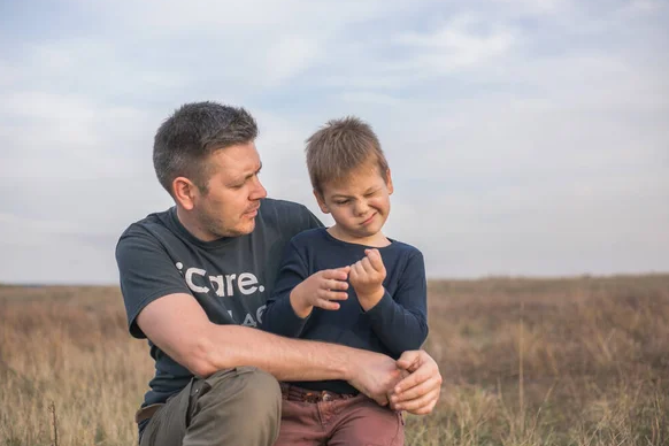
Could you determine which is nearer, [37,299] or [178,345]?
[178,345]

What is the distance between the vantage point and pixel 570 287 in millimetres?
21880

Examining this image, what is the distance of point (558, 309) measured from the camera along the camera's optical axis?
1396 cm

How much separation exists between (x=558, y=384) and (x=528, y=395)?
1.98ft

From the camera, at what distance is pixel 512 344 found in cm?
1009

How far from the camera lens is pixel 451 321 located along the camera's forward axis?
14.1 meters

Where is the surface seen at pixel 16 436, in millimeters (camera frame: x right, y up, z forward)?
(-2204, -1478, 4903)

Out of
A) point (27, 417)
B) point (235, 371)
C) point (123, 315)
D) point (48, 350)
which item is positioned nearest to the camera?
point (235, 371)

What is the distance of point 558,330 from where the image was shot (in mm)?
11119

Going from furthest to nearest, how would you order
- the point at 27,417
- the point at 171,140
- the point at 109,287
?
the point at 109,287, the point at 27,417, the point at 171,140

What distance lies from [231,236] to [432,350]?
754 centimetres

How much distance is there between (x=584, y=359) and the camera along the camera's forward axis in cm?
837

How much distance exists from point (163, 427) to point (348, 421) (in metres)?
0.80

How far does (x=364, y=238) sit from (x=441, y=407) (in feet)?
12.3

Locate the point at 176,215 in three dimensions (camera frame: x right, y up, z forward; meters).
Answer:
(-0.82, 0.04, 3.68)

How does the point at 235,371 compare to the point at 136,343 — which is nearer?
the point at 235,371

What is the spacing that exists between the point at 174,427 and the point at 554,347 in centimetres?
716

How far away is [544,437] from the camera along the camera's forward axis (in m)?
5.38

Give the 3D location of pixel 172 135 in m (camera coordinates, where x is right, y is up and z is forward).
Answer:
(-0.83, 0.45, 3.62)

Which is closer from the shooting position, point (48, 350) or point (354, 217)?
point (354, 217)

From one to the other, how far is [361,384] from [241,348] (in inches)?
19.9

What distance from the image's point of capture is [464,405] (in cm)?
622

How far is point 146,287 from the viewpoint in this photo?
316cm
